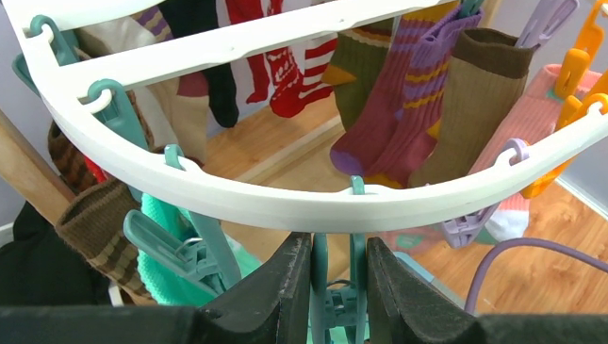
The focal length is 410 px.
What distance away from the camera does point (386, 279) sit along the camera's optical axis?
0.313 ft

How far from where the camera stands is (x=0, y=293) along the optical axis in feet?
1.527

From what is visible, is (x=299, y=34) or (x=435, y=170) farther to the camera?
(x=435, y=170)

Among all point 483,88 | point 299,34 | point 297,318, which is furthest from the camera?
point 483,88

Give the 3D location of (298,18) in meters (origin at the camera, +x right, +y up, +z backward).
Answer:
(-0.002, 0.076, -0.205)

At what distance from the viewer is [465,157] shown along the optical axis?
410 millimetres

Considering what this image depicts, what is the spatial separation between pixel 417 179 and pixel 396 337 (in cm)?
43.7

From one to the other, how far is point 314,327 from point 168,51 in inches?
5.08

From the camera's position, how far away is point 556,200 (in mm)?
701

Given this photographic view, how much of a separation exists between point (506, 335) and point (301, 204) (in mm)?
94

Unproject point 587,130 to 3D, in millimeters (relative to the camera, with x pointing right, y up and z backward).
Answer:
(119, 18, -160)

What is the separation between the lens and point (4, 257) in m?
0.490

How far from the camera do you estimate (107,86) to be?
0.543ft

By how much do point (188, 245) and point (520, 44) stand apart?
29.6 centimetres

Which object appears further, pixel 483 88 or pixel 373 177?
pixel 373 177

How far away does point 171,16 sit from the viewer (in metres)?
0.453

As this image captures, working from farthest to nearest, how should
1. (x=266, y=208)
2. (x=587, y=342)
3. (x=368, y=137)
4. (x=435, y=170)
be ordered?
(x=368, y=137), (x=435, y=170), (x=266, y=208), (x=587, y=342)

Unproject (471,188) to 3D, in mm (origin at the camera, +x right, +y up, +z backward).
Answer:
(57, -5, -133)

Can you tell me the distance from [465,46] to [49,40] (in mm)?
298

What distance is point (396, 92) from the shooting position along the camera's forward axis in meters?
0.453

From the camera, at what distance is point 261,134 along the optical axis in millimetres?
763

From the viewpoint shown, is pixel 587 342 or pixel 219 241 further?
pixel 219 241

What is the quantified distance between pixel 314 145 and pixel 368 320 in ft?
1.949
